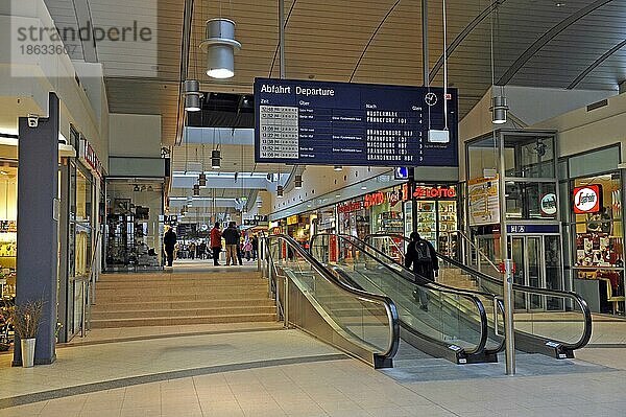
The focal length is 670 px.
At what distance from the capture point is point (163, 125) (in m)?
20.4

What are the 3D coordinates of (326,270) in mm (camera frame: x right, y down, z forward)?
(202, 955, 10336)

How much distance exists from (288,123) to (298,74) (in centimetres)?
682

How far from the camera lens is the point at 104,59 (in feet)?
47.9

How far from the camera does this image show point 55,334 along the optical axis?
887cm

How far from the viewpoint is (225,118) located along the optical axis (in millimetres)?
24828

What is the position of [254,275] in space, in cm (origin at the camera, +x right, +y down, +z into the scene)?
(-133, 151, 1508)

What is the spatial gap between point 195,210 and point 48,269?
45.9 metres

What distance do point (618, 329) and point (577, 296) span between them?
3678mm

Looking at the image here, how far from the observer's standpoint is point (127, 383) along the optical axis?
22.5ft

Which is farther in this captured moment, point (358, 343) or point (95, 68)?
point (95, 68)

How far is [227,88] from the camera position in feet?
53.9

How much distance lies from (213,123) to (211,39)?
18675 millimetres

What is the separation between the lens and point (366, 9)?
43.2 feet

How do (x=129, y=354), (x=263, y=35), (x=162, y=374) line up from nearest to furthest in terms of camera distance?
1. (x=162, y=374)
2. (x=129, y=354)
3. (x=263, y=35)

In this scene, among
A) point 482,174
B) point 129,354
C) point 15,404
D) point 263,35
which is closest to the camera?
point 15,404

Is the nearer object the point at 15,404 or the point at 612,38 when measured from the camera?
the point at 15,404

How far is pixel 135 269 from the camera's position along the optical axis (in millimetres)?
17641

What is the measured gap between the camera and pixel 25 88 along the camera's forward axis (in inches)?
271

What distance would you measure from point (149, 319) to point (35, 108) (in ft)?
18.9

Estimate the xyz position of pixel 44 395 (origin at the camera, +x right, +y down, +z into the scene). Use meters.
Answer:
(-2.52, 1.76, 6.26)

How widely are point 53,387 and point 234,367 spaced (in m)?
1.99

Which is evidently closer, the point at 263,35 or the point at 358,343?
the point at 358,343
